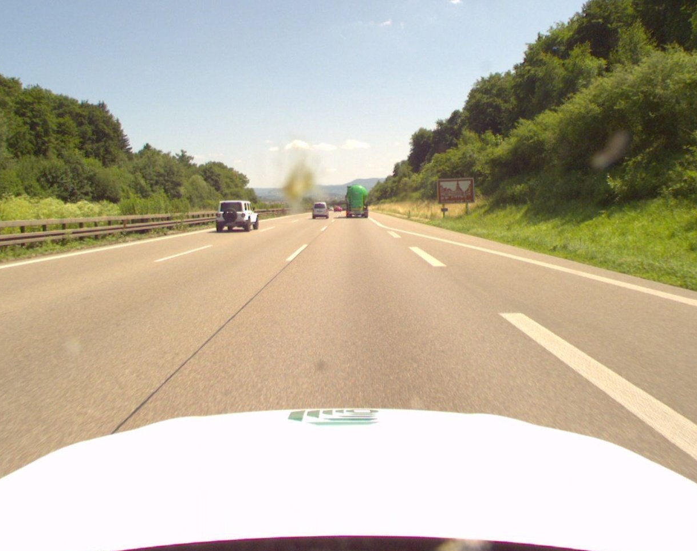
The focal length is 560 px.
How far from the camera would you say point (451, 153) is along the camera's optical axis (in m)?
75.7

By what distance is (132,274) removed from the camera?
12743 millimetres

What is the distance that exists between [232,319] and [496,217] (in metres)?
31.7

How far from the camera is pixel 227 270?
1349 centimetres

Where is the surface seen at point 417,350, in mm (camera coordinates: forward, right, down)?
(5910, 684, 733)

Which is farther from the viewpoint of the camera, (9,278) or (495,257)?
(495,257)

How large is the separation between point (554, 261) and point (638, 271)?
99.8 inches

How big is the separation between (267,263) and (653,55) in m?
19.5

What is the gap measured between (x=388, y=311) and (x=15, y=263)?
12.7 metres

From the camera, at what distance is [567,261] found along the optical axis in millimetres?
14320

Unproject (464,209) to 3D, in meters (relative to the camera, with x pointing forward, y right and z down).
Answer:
(47.54, 9.69, -5.72)

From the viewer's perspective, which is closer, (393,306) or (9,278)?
(393,306)

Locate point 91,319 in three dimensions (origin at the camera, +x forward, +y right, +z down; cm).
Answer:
(768, -357, 58)

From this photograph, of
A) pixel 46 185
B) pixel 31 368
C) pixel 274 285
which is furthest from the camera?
pixel 46 185

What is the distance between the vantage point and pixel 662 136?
25502 mm

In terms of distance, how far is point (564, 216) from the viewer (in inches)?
1043

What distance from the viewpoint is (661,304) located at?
8.26 m

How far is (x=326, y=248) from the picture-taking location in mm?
19529

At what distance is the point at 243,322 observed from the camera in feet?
24.3

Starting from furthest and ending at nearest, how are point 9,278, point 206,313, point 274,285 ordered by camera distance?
point 9,278 > point 274,285 > point 206,313

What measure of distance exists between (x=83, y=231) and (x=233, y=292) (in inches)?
553

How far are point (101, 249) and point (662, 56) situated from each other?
24358 millimetres
